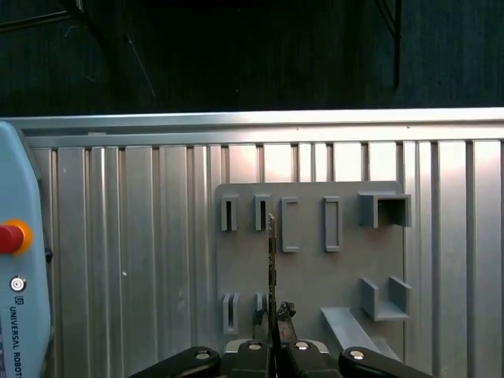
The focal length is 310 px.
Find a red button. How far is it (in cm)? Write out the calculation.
Position in the image: (12, 244)
Edges: (12, 225), (12, 253)
Apparent size = 253 - 225 = 28 px
True size ≈ 2.7 cm
Distance = focal length * true size / apparent size = 310 * 2.7 / 28 = 29.9 cm
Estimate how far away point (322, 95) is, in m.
1.174
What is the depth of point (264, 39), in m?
1.178
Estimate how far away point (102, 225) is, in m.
0.355
